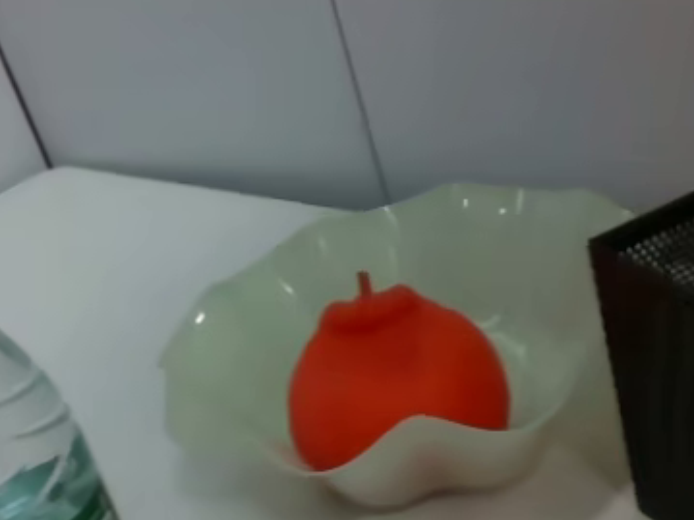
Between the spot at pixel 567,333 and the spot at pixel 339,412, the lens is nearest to the spot at pixel 339,412.
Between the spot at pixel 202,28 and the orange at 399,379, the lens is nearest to the orange at 399,379.
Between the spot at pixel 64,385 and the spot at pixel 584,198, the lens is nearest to the spot at pixel 584,198.
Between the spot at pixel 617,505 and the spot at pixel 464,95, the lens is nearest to the spot at pixel 617,505.
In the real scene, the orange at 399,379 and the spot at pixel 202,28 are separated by 426 mm, point to point.
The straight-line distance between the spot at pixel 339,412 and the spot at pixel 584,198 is 166 mm.
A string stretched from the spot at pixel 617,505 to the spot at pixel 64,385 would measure 328 mm.
